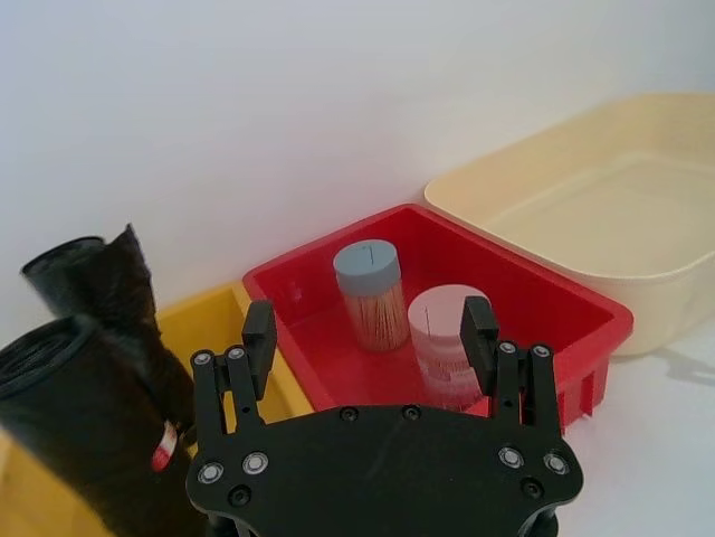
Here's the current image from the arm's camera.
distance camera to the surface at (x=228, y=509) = 90 millimetres
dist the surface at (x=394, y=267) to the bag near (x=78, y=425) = 219 millimetres
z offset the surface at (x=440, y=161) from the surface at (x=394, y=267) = 120 millimetres
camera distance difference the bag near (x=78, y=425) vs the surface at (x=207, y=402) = 41 millimetres
